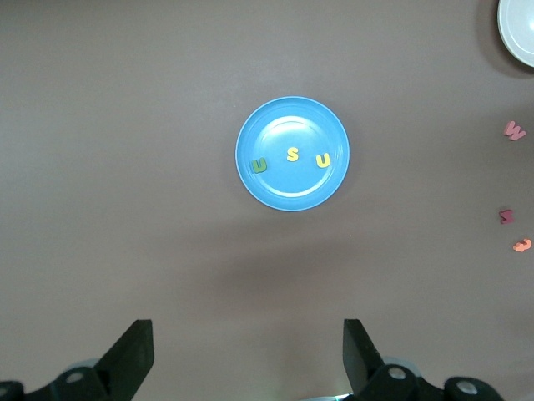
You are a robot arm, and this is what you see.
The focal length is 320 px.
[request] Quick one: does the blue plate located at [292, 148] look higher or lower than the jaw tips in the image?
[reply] higher
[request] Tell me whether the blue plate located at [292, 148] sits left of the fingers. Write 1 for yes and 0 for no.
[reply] 0
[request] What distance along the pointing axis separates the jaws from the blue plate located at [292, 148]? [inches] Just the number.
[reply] 16.7
